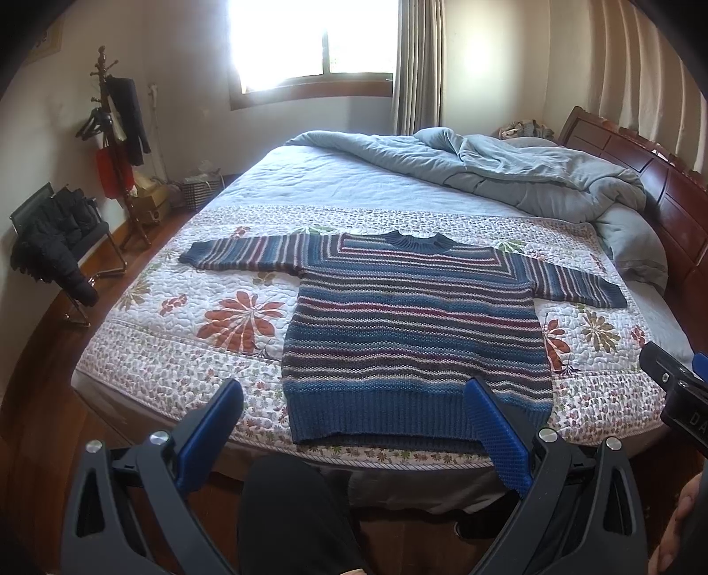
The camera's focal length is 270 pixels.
(1) Say which is more distant from the camera: the point at x=394, y=331 or the point at x=464, y=465.
Solution: the point at x=394, y=331
(2) The point at x=175, y=120 is further than the point at x=367, y=504 by how much?
Solution: approximately 48.8 inches
(3) Now find how far the point at x=373, y=249 is from the point at x=507, y=274.
Solution: approximately 13.8 inches
(4) Quick one: depth of the point at x=164, y=159?
Solution: approximately 78.4 inches
(5) The point at x=507, y=274 is how far from the camera?
Solution: approximately 23.6 inches
(6) what depth is the point at x=373, y=249 at
Solution: approximately 27.1 inches
(7) Compute the norm of the vector from the point at x=464, y=465 to the point at x=394, y=331.
Solution: approximately 10.5 inches
